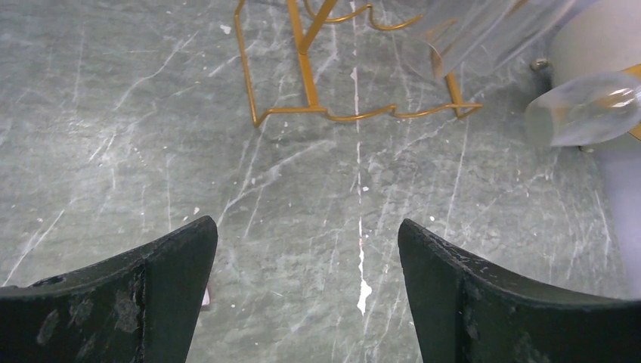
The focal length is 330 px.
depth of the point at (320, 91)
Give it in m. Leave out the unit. 0.425
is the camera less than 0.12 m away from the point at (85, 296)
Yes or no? yes
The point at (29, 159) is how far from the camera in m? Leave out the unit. 0.280
